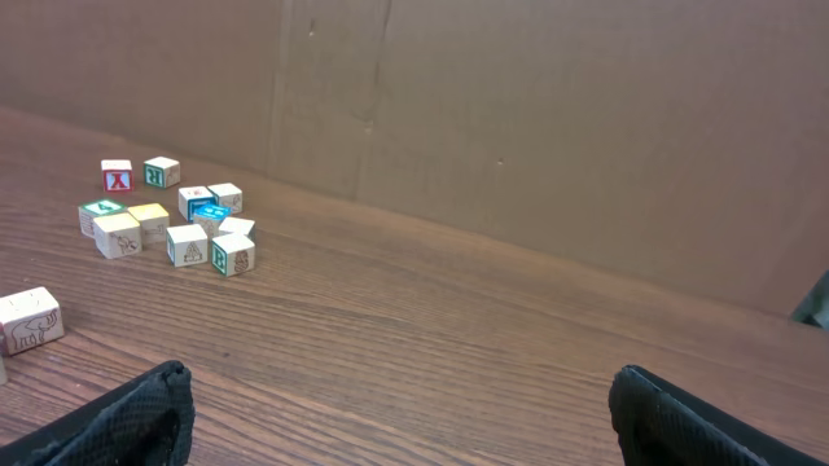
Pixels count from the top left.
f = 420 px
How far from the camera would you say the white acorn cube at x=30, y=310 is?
approx. 283 mm
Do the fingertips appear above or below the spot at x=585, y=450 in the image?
above
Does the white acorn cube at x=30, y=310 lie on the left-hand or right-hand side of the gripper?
left
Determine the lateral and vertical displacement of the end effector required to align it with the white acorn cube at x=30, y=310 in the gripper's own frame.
259 mm left, 95 mm down
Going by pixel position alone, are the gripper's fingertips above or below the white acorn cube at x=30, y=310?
below
